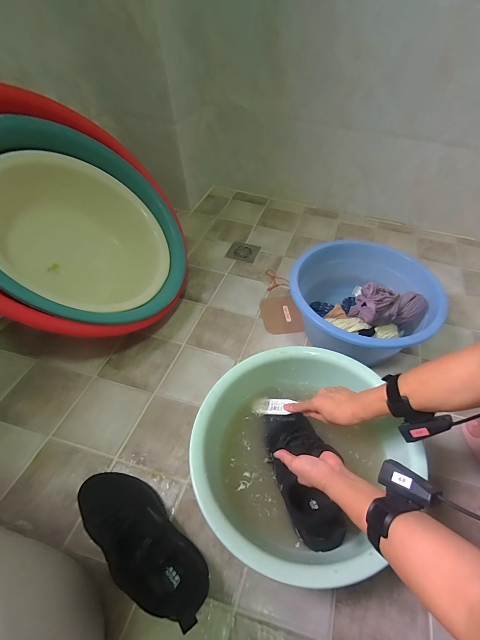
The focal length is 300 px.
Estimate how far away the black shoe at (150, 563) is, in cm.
49.3
